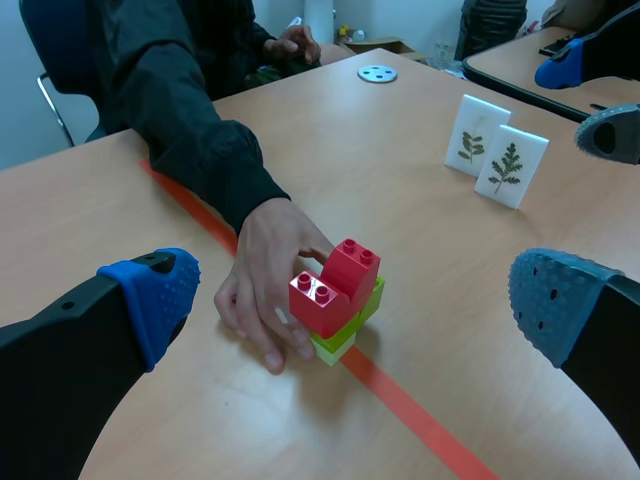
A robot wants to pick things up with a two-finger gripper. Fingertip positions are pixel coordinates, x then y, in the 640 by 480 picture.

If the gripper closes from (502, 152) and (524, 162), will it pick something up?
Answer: No

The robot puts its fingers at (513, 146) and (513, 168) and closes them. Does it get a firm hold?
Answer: Yes

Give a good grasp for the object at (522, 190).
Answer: [[485, 144], [542, 170]]

